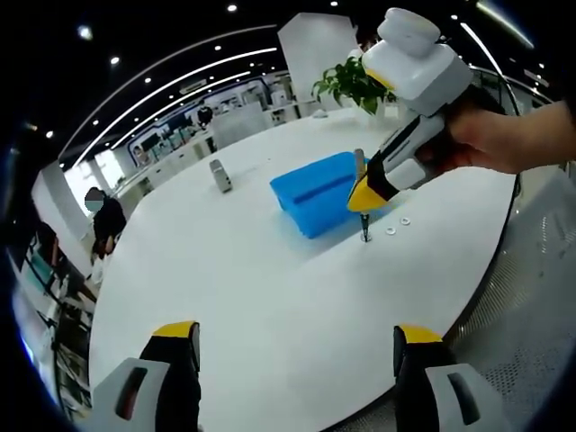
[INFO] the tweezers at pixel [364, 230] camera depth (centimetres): 22.7
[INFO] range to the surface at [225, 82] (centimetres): 302.2
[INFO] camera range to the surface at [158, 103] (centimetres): 267.0
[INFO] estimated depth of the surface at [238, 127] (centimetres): 133.4
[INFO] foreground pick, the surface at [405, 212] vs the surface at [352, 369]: surface at [352, 369]
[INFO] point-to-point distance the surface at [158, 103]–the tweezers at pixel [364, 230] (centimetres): 500.1
